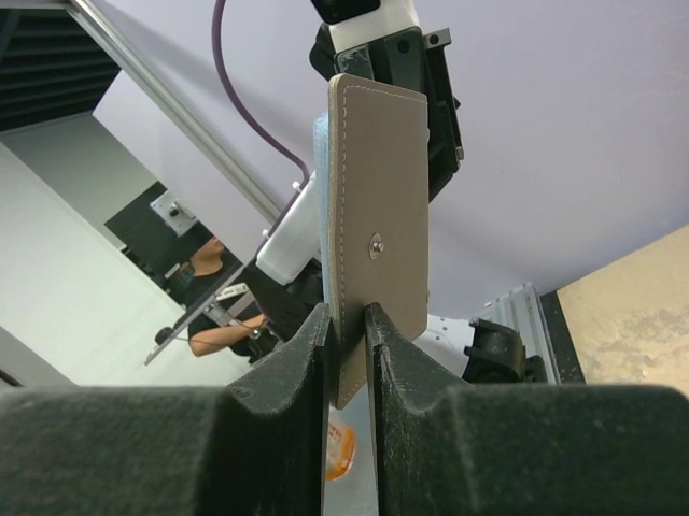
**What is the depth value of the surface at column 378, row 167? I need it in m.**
Around 0.15 meters

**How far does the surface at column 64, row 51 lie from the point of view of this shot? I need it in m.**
Around 2.76 meters

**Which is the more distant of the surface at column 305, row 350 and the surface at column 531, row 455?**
The surface at column 305, row 350

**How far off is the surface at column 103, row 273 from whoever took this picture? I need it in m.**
Around 2.91 meters

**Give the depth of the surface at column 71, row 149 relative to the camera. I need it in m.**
Around 3.21 meters

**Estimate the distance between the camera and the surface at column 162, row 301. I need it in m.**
Around 3.11 meters

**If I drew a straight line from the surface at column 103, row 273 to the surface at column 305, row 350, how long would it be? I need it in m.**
Around 3.29 meters

